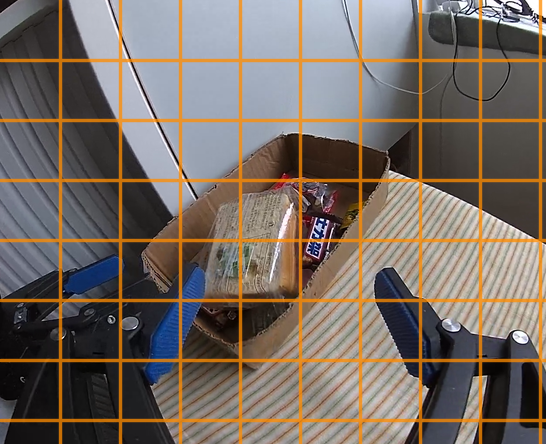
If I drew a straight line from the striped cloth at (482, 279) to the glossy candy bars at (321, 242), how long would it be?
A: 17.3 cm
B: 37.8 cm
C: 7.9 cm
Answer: A
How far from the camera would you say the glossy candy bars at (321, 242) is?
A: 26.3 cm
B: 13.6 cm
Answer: A
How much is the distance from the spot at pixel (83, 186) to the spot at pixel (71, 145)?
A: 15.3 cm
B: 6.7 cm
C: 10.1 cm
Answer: B
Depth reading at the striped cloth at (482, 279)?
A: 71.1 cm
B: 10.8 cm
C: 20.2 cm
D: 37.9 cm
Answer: C
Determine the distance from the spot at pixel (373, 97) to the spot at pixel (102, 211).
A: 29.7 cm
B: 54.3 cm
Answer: B
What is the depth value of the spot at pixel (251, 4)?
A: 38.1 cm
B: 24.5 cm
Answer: B
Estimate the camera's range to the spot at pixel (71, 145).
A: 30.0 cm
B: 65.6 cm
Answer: A
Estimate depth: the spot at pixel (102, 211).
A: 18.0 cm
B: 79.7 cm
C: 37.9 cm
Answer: C
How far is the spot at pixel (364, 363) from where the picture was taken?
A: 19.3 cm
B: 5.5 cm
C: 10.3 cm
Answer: A
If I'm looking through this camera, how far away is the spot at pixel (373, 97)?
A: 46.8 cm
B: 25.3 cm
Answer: A
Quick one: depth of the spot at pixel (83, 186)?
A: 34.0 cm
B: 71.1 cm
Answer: A
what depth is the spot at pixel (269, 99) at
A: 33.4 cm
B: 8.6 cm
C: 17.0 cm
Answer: A
